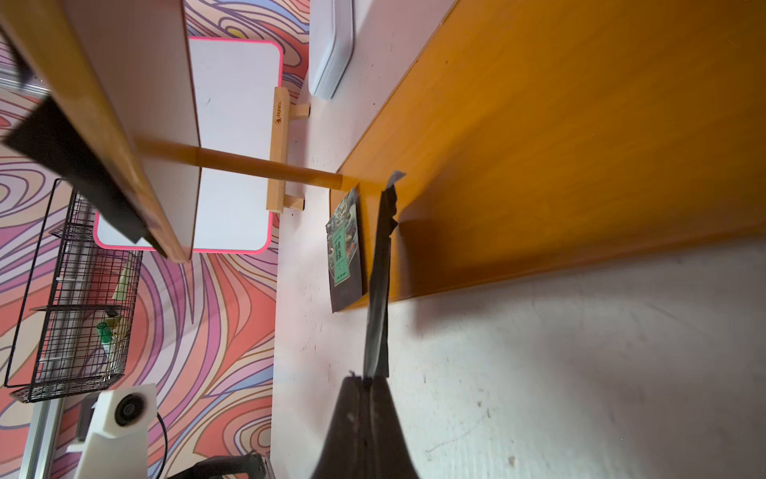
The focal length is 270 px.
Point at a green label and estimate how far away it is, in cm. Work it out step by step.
Pixel: (339, 235)
Edges: (339, 228), (342, 282)
Size in the image = √((342 − 339)² + (282 − 228)²) = 54 px
Physical size ≈ 4.6 cm
Distance from the camera = focal length × physical size ÷ size in the image = 270 × 4.6 ÷ 54 = 23.0 cm
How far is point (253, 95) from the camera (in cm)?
45.8
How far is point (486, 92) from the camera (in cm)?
11.7
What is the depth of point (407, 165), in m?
0.168
